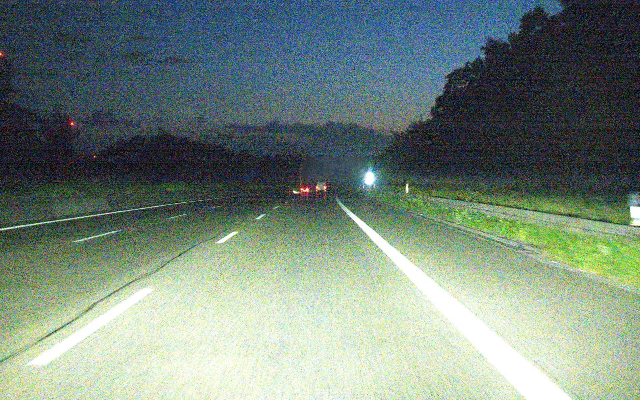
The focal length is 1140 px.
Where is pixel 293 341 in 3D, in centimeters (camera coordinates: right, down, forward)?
(-24, 139, 1092)

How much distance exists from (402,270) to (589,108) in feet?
55.9

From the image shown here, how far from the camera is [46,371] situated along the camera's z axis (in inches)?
363

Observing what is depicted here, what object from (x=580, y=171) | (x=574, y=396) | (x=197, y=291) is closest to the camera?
(x=574, y=396)

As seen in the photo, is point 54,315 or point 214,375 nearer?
point 214,375

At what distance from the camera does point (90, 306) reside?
13.8 m

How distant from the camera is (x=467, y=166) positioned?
63.7 meters

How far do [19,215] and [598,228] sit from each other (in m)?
24.0

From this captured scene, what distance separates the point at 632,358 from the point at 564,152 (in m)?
28.3

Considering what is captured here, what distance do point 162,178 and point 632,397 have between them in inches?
2808

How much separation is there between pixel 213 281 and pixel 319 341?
250 inches

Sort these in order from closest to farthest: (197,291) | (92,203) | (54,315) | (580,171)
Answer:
(54,315), (197,291), (580,171), (92,203)

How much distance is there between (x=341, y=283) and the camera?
16945mm

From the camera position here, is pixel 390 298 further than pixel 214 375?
Yes

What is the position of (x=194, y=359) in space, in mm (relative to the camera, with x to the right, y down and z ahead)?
(-1061, 1403, 9857)

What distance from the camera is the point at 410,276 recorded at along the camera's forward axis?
59.2 ft

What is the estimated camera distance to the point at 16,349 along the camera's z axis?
1039cm

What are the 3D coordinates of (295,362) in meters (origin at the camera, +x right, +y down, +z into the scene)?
(-0.19, 1.41, 9.75)

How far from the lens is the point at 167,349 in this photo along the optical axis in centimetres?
1045

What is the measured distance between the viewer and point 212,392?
833 cm

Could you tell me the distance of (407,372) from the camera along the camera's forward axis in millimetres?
9199

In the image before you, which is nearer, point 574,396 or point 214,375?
point 574,396

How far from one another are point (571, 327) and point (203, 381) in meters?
4.84
